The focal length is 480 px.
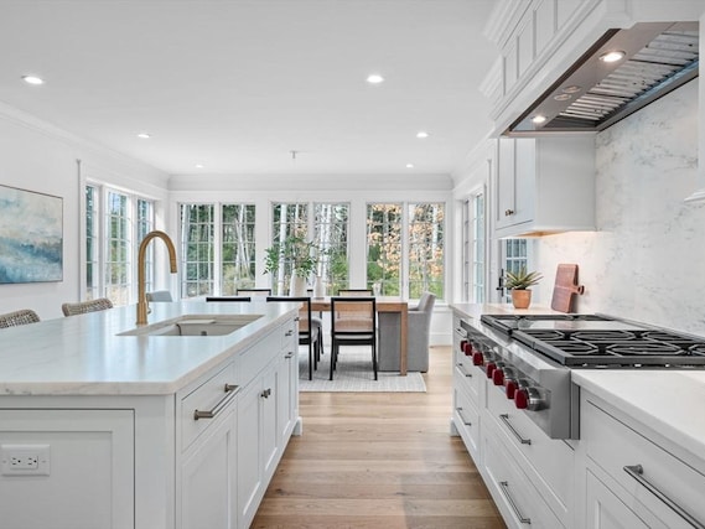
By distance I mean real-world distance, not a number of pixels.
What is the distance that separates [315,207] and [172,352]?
5.90m

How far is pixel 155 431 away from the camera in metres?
1.12

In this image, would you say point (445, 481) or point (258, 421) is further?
point (445, 481)

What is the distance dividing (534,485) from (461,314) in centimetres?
133

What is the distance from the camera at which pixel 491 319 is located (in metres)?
2.29

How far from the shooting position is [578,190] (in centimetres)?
250

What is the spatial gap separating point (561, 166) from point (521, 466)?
5.12ft

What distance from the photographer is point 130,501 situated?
113cm

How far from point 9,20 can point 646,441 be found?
11.1ft

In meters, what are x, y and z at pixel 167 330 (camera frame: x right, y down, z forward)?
(-0.88, 0.31, 2.32)

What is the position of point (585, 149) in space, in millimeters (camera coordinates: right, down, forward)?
(1239, -613, 2511)

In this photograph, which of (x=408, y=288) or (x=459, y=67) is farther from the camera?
(x=408, y=288)

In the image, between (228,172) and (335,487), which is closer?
(335,487)

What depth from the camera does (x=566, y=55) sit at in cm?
155

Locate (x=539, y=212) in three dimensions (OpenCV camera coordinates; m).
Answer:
(0.98, -0.27, 2.48)

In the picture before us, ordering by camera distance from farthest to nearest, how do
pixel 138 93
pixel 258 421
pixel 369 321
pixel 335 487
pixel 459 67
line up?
pixel 369 321
pixel 138 93
pixel 459 67
pixel 335 487
pixel 258 421

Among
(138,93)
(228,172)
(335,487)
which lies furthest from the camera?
(228,172)

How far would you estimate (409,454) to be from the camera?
2967 mm

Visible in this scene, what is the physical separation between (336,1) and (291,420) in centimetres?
241

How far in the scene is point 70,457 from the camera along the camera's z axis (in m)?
1.14

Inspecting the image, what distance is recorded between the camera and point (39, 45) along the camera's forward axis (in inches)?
114

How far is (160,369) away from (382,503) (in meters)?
1.59

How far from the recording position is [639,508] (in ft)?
3.12
